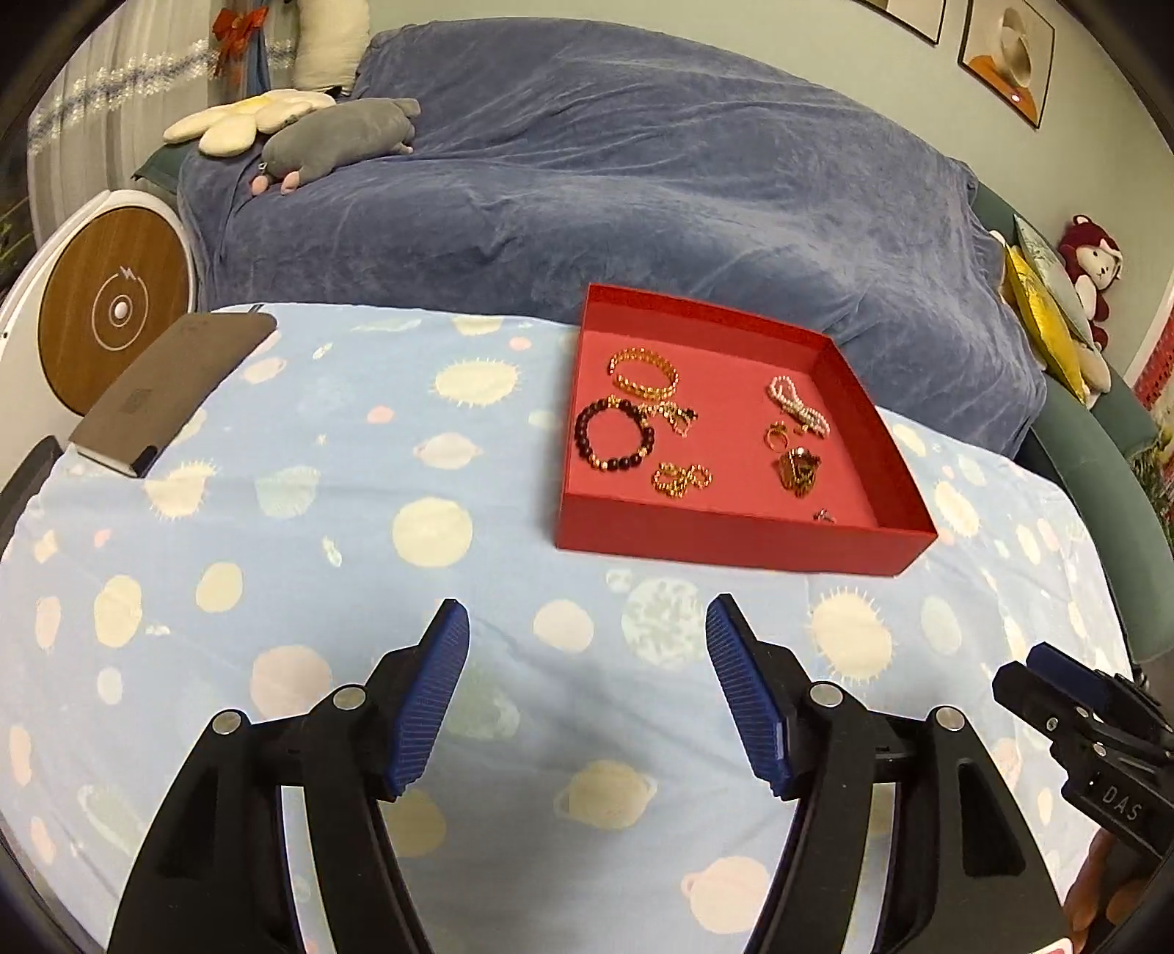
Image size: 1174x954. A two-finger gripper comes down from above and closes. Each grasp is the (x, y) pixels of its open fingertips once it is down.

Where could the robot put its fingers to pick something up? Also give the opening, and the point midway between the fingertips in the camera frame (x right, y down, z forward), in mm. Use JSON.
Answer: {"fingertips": [[769, 453], [823, 494]], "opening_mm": 52, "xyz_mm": [152, -15, 311]}

